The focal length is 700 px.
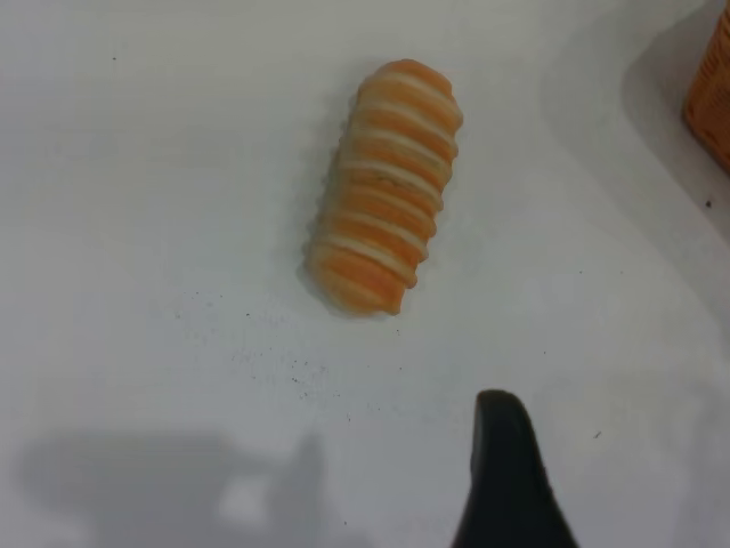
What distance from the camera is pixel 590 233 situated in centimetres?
37.9

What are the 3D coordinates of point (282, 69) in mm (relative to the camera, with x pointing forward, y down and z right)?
(380, -115, -50)

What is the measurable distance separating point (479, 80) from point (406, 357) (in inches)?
6.61

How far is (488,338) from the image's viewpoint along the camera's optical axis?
0.352m

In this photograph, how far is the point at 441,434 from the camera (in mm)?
333

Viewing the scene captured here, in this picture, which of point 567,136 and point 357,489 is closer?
point 357,489

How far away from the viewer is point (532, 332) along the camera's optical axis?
35.6 cm

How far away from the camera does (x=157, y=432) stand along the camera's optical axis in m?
0.312

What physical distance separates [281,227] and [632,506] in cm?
21.7

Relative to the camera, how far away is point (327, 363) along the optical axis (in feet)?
1.099

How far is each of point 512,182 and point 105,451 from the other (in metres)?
0.243

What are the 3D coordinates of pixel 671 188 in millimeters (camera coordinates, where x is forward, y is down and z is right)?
(394, -52, 166)

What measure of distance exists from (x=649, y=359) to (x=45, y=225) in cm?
30.4

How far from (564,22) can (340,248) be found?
21.5 cm

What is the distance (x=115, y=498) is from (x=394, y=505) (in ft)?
0.397

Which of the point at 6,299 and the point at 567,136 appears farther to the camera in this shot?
the point at 567,136

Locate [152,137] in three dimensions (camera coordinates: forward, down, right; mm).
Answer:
(356, -73, -112)

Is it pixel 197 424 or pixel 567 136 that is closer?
pixel 197 424

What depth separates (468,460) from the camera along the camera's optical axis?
0.102 m

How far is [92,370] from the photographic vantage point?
316mm

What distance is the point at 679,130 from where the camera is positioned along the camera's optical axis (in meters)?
0.407
